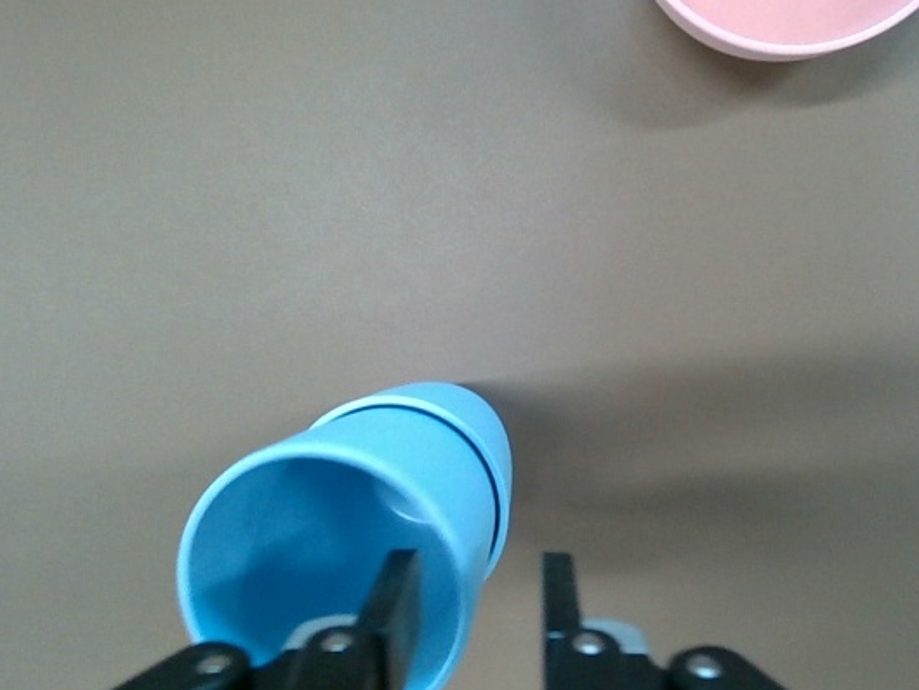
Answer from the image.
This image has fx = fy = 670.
end effector to the blue cup at (405,468) axial:
15 mm
the blue cup at (405,468) vertical alignment error from the gripper axis, hand camera:
27 mm up
the blue cup at (405,468) offset from gripper (L/R):
21 mm to the left
